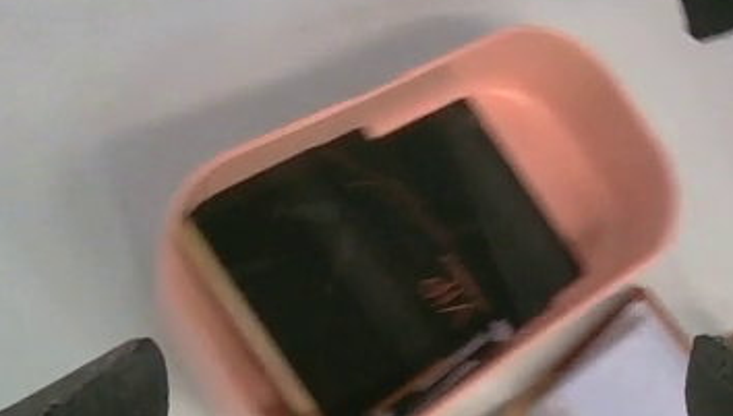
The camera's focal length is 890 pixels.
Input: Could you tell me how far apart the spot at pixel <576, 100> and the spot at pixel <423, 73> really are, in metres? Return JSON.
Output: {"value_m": 0.068}
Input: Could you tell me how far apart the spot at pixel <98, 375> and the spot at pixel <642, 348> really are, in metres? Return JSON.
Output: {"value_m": 0.253}
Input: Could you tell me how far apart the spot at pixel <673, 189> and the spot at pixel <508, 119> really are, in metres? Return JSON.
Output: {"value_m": 0.073}
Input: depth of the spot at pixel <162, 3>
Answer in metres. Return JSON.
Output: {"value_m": 0.336}
